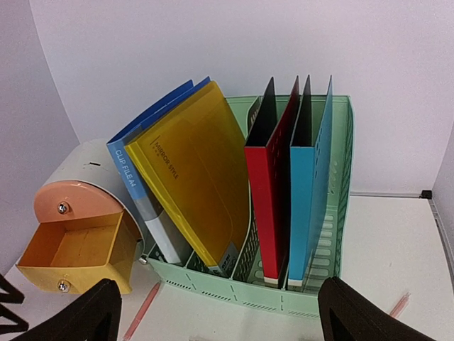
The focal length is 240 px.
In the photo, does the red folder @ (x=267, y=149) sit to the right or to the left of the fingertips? right
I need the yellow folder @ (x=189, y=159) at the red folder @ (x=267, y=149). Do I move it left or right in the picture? right
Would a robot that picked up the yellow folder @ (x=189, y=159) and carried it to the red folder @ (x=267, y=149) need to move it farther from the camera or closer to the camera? closer
